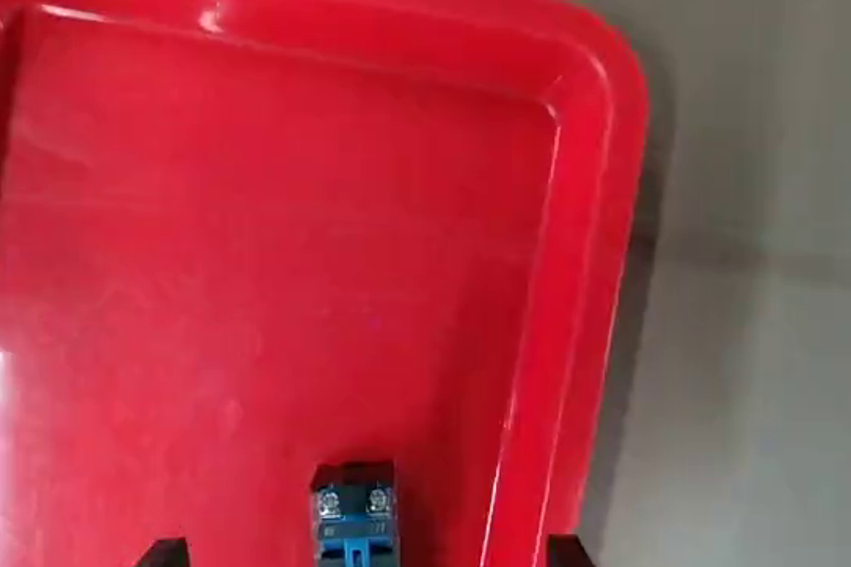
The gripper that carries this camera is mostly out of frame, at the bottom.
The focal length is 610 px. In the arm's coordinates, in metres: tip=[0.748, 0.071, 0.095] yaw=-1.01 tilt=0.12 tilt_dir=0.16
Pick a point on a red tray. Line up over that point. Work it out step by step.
Red tray: at (594, 264)
Going straight down, the gripper lands at: (375, 488)
Error right in the image ≈ 0.077 m
Error up in the image ≈ 0.076 m
Image right, in the arm's axes = (cos(yaw), sin(yaw)) = (cos(-1.01), sin(-1.01)) = (0.532, -0.847)
Image up, in the arm's axes = (-sin(yaw), cos(yaw)) = (0.847, 0.532)
Move = error right · image right + error up · image up = 0.077 · (0.532, -0.847) + 0.076 · (0.847, 0.532) = (0.105, -0.025) m
Goal = tip + move = (0.748, 0.071) + (0.105, -0.025) = (0.853, 0.046) m
Length of the move = √(0.105² + (-0.025)²) = 0.108 m
Lined up before moving (within 0.02 m)? 0.108 ≥ 0.02, so no
